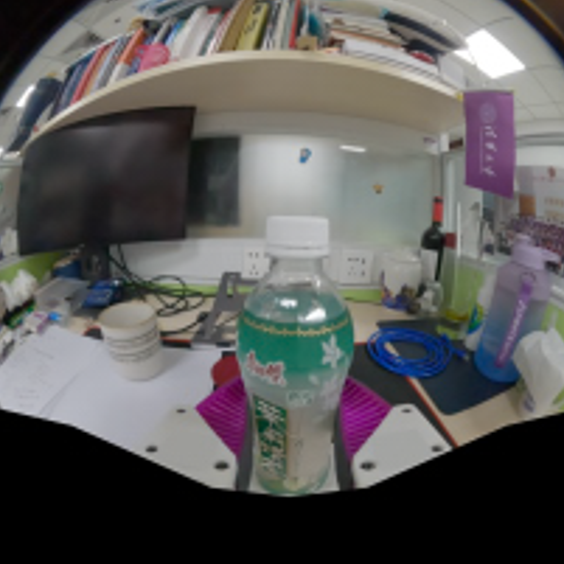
Q: Does the spot at pixel 155,352 or the spot at pixel 324,178 sit farther from the camera?
A: The spot at pixel 324,178
Q: the spot at pixel 394,391 vs the spot at pixel 211,200, which is further away
A: The spot at pixel 211,200
Q: whats closer to the camera the spot at pixel 136,433 or the spot at pixel 447,209
A: The spot at pixel 136,433
Q: Depth estimate for the spot at pixel 461,225, please. Give it in cm.
A: 41.4 centimetres
Q: distance from the spot at pixel 324,178 to the spot at pixel 394,391 in cm?
A: 48.6 centimetres
Q: How far apart are the spot at pixel 447,209 and the spot at pixel 155,352 in real space, point to point in cm?
A: 69.4 centimetres
Q: Work out how far the spot at pixel 461,225 is from the spot at pixel 211,200. Give it in cm.
A: 58.8 centimetres
